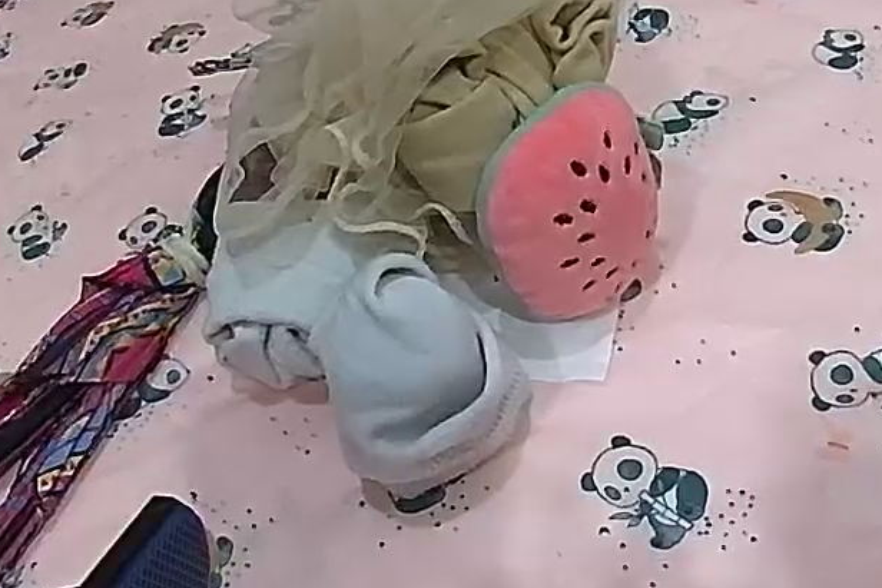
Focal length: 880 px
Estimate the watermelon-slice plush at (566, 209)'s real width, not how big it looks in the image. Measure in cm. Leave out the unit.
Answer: 5.4
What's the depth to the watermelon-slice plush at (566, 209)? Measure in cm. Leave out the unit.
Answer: 23.4
